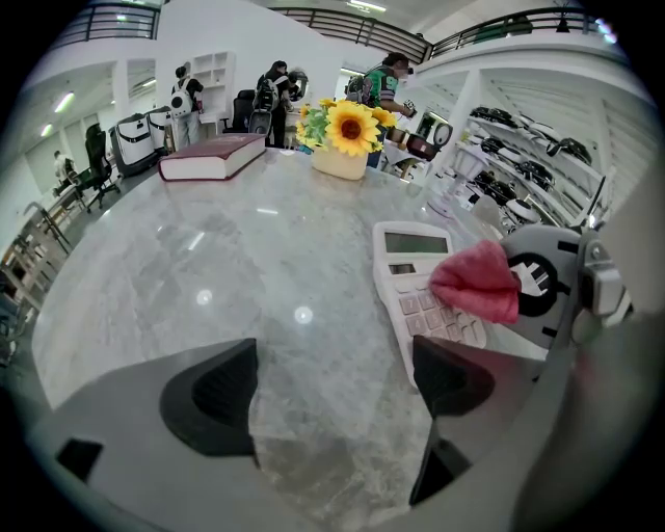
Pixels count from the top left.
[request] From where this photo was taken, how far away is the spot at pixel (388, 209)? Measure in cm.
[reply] That's 28 cm.
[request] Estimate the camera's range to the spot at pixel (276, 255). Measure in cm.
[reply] Approximately 15 cm.
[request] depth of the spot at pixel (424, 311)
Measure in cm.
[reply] Somewhere near 12 cm.
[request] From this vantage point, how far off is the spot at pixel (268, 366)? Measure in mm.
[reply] Close to 91 mm.
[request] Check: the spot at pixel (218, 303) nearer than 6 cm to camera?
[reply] No
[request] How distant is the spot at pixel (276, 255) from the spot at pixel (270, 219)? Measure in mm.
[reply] It comes to 60 mm.
